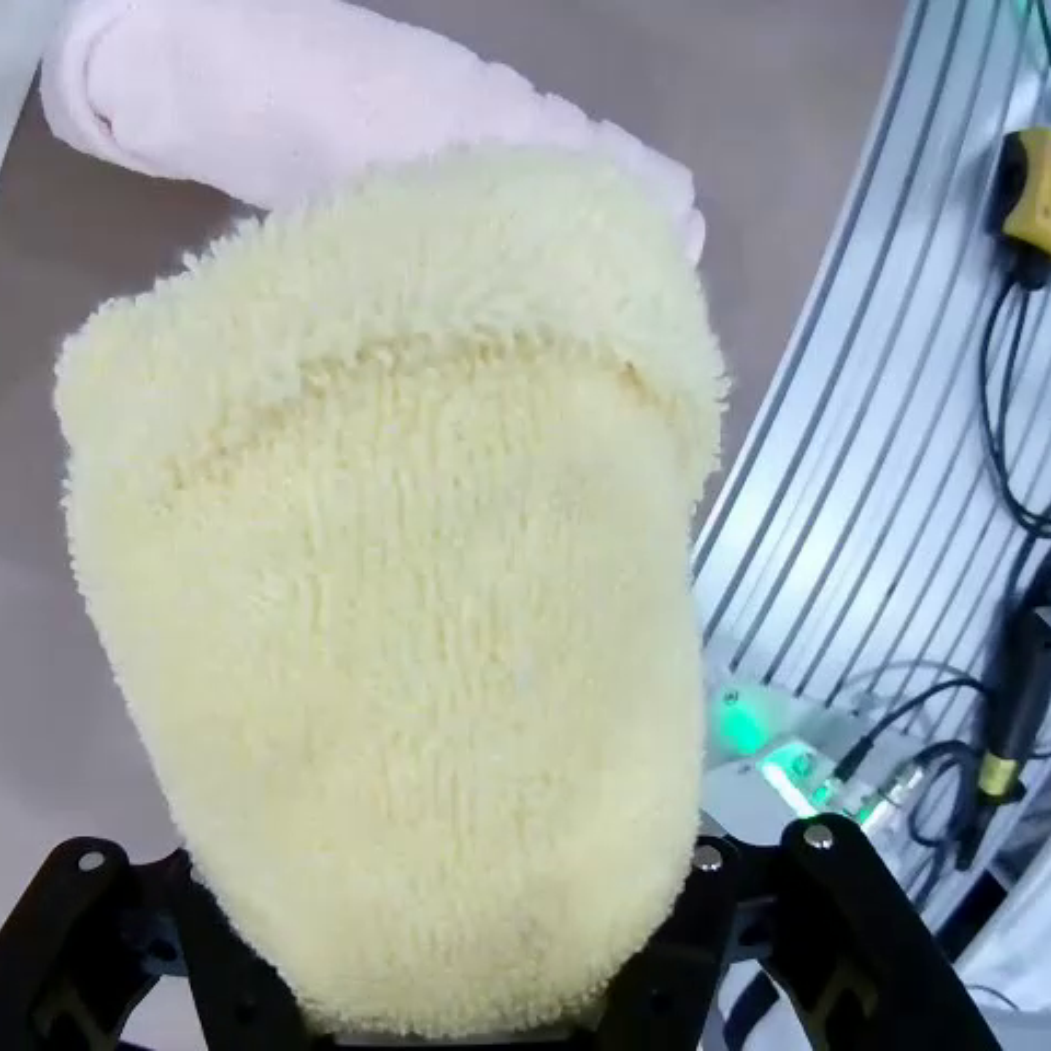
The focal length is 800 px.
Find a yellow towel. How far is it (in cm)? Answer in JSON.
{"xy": [393, 449], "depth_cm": 6.7}
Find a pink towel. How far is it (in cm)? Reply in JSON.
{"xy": [268, 99], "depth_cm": 19.1}
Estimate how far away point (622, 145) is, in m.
0.22
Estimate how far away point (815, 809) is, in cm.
47.9
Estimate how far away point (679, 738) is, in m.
0.09
